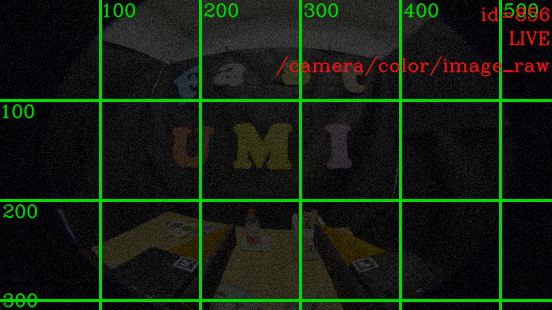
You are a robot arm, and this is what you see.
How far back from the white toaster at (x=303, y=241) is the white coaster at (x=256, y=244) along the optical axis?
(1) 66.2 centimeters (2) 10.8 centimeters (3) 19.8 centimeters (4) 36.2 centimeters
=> 2
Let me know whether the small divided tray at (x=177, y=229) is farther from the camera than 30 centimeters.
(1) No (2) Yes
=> 2
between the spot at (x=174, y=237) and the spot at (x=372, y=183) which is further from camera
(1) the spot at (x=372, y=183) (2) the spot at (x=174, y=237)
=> 1
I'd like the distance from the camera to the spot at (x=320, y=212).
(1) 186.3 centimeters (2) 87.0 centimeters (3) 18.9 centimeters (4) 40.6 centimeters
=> 2
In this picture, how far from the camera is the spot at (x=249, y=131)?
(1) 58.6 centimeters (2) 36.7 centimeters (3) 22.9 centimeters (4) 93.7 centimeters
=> 4
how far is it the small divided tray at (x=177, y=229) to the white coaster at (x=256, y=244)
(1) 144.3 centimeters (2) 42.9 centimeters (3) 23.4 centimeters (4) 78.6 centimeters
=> 2
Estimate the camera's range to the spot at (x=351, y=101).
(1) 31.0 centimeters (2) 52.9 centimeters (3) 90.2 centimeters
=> 3
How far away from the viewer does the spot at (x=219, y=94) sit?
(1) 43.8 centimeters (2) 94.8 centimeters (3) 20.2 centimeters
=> 2
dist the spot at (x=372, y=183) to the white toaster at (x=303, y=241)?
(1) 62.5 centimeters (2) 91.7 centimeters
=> 1
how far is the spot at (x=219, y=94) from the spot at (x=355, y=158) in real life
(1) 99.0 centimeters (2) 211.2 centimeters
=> 1
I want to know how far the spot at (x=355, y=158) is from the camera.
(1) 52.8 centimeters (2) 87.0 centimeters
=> 2
